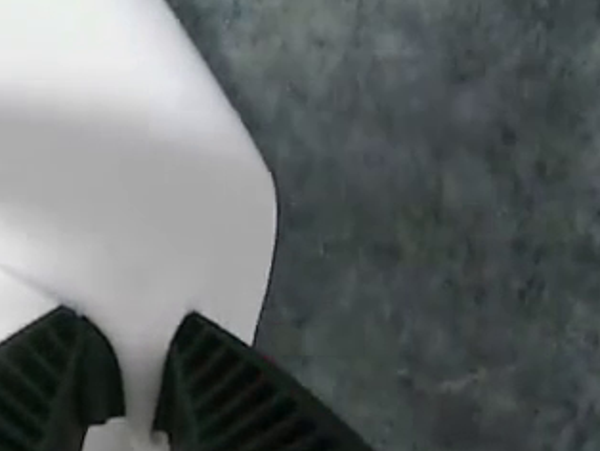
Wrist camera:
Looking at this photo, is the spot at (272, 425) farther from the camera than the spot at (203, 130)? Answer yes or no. no
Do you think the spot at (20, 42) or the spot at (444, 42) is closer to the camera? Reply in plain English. the spot at (20, 42)
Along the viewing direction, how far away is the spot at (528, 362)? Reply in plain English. That's 197mm.
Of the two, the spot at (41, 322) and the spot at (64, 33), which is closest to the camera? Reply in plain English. The spot at (41, 322) is nearer.
